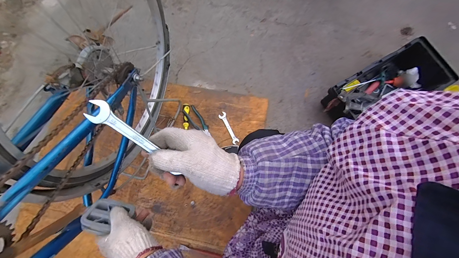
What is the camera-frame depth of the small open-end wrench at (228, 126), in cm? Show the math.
Opposite edges: (221, 112), (238, 144)
Physical size parallel to the image plane ≈ 16.4 cm
Apparent size = √((238 − 221)² + (144 − 112)²) = 36 px
Focal length ≈ 200 px
Depth = focal length × physical size ÷ apparent size = 200 × 16.4 ÷ 36 = 91.1 cm
